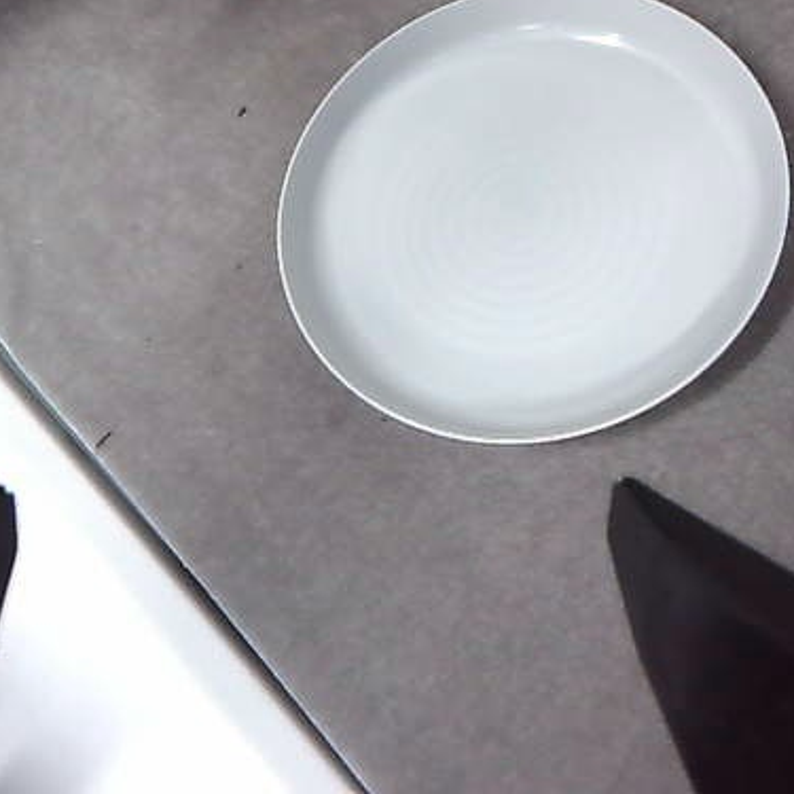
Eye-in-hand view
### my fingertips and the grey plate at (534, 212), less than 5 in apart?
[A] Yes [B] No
B

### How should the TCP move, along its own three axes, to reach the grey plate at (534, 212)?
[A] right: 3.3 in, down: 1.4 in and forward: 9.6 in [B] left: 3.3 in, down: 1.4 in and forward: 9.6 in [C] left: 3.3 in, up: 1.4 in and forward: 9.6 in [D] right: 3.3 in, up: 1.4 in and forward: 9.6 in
A

